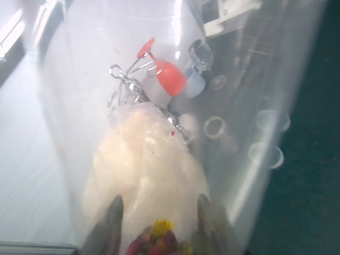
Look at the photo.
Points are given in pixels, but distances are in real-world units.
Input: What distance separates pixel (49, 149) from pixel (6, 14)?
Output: 0.391 m
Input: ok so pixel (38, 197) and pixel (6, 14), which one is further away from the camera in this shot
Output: pixel (38, 197)
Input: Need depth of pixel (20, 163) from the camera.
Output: 0.444 m
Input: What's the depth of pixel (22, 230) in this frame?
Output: 0.485 m
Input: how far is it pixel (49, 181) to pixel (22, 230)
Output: 0.180 m
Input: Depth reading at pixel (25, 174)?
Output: 0.457 m
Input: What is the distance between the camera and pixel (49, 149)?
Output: 0.484 m
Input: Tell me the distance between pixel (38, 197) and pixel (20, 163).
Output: 0.136 m
